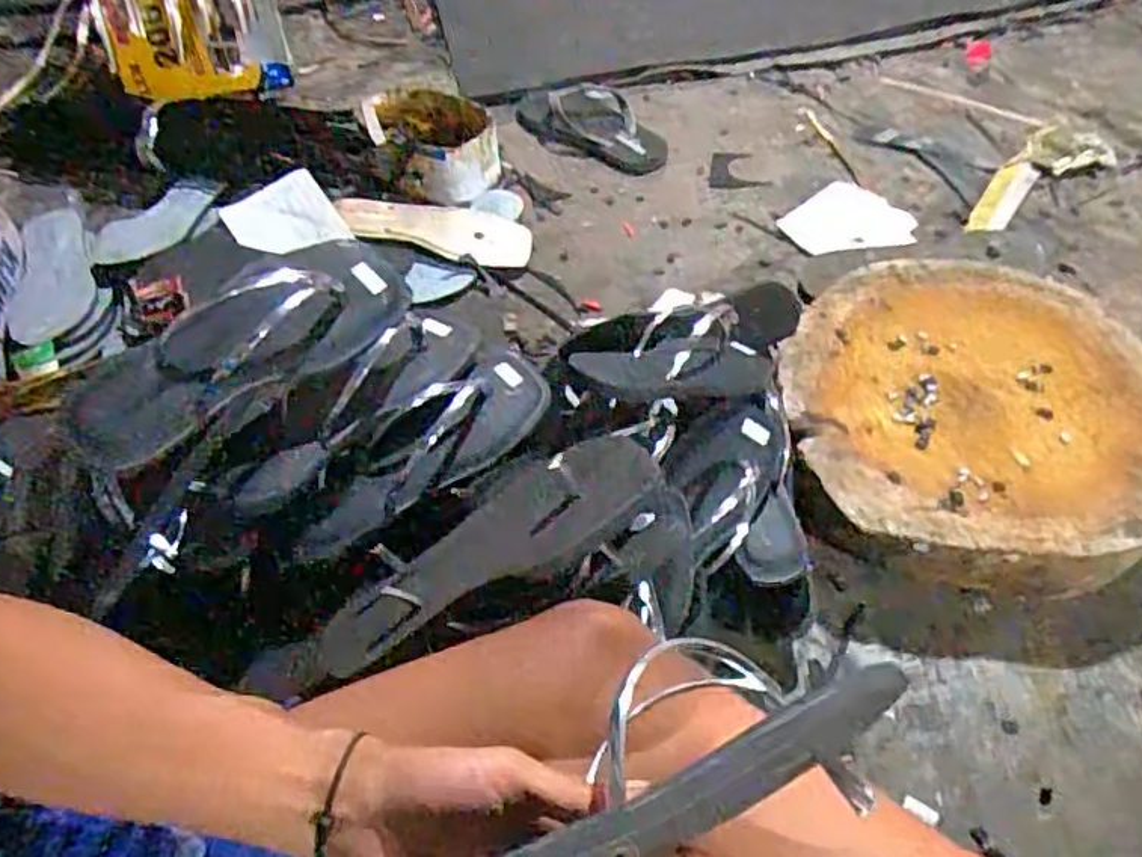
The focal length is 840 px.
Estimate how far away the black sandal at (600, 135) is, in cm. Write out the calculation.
Endpoints: (516, 104), (667, 161)
Physical size ≈ 23.9 cm
Apparent size = √((667 − 516)² + (161 − 104)²) = 161 px
Depth = focal length × physical size ÷ apparent size = 840 × 23.9 ÷ 161 = 124.7 cm
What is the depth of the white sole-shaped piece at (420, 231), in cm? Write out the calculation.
Endpoints: (335, 206), (532, 251)
Physical size ≈ 25.8 cm
Apparent size = √((532 − 335)² + (251 − 206)²) = 202 px
Depth = focal length × physical size ÷ apparent size = 840 × 25.8 ÷ 202 = 107.3 cm
